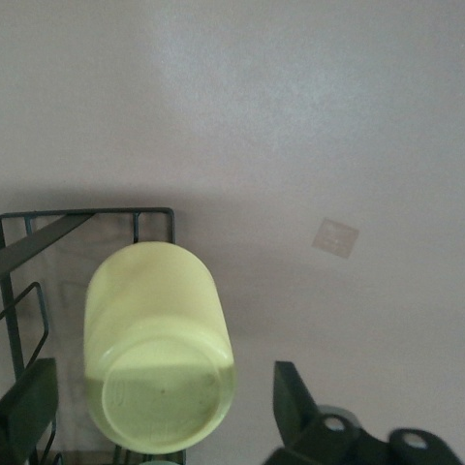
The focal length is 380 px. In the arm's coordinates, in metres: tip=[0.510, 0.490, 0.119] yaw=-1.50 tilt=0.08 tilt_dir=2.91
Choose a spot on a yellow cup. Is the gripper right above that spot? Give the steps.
Yellow cup: pixel (157, 357)
Where the gripper would land: (169, 370)
Offset right in the image ≈ -0.002 m
Offset up in the image ≈ 0.019 m
Image right, in the arm's axes = (cos(yaw), sin(yaw)) = (cos(-1.50), sin(-1.50)) = (0.071, -0.997)
Image up, in the arm's axes = (-sin(yaw), cos(yaw)) = (0.997, 0.071)
Move = offset right × image right + offset up × image up = -0.002 × (0.071, -0.997) + 0.019 × (0.997, 0.071) = (0.019, 0.003) m
Target = tip + move = (0.510, 0.490) + (0.019, 0.003) = (0.529, 0.493) m
Length of the move = √(0.019² + 0.003²) = 0.019 m
Lined up (within 0.02 m)? 0.019 < 0.02, so yes
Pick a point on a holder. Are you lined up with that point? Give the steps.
Holder: pixel (76, 218)
Where the gripper would land: (169, 370)
Offset right in the image ≈ -0.072 m
Offset up in the image ≈ 0.052 m
Image right, in the arm's axes = (cos(yaw), sin(yaw)) = (cos(-1.50), sin(-1.50)) = (0.071, -0.997)
Image up, in the arm's axes = (-sin(yaw), cos(yaw)) = (0.997, 0.071)
Move = offset right × image right + offset up × image up = -0.072 × (0.071, -0.997) + 0.052 × (0.997, 0.071) = (0.047, 0.075) m
Target = tip + move = (0.510, 0.490) + (0.047, 0.075) = (0.557, 0.565) m
Length of the move = √(0.047² + 0.075²) = 0.089 m
Lined up (within 0.02 m)? 0.089 ≥ 0.02, so no
